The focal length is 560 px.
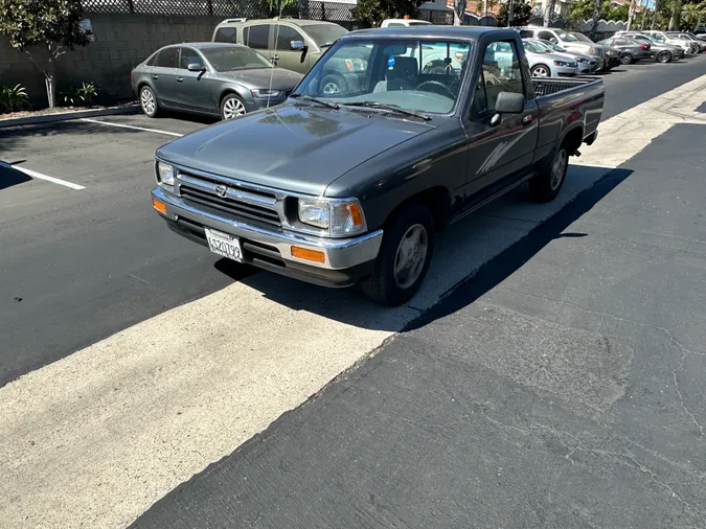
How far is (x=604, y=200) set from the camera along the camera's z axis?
682cm

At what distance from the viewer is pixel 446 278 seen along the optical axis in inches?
183

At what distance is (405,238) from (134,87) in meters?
10.6

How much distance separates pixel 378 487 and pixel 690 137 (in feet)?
35.3

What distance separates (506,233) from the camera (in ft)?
18.6

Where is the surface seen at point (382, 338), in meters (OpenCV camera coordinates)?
(0.20, 0.49, 3.76)

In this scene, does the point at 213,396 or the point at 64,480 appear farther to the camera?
the point at 213,396

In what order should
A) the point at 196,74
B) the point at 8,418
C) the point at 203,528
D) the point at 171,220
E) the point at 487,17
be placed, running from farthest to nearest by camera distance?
the point at 487,17
the point at 196,74
the point at 171,220
the point at 8,418
the point at 203,528

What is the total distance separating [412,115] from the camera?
4236mm

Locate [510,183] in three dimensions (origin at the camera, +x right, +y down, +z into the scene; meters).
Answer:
(1.50, -0.77, 5.37)

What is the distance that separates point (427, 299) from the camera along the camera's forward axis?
4293mm

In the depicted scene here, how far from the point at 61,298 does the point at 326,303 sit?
2.00m

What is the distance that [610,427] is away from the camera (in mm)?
2946

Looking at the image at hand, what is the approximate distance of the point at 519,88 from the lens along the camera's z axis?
523cm

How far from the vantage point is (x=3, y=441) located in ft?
9.28

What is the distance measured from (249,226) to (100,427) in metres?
1.42

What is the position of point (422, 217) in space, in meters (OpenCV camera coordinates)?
(0.49, -0.33, 4.00)

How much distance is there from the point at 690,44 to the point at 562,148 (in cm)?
4135

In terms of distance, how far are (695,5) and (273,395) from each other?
7980cm

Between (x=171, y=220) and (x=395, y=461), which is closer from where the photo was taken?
(x=395, y=461)

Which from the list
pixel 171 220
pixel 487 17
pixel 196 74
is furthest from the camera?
pixel 487 17

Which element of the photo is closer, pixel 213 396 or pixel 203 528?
pixel 203 528

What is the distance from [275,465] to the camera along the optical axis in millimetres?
2680
